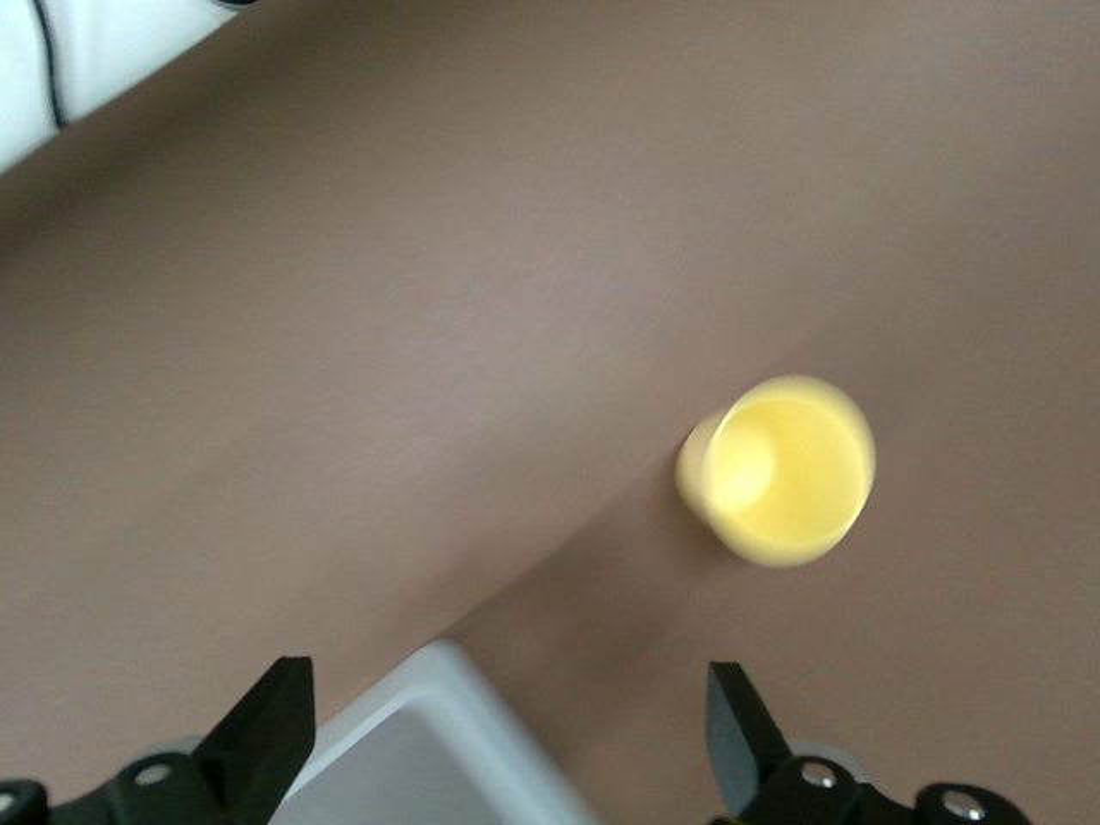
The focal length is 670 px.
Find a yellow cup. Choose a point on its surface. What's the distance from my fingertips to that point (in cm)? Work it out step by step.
Where the fingertips would meet: pixel (513, 671), depth ≈ 16.4 cm
Yellow cup: pixel (777, 471), depth ≈ 37.4 cm
Ahead = object depth − fingertip depth = 37.4 − 16.4 = 21.0 cm
Right of the fingertips ≈ 13.5 cm
Down from the fingertips ≈ -3.3 cm
Distance = √(ahead² + right² + down²) = √(21.0² + 13.5² + (-3.3)²) = 25.2 cm
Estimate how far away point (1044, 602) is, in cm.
39.6
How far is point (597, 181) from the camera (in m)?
0.377
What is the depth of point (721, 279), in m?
0.382
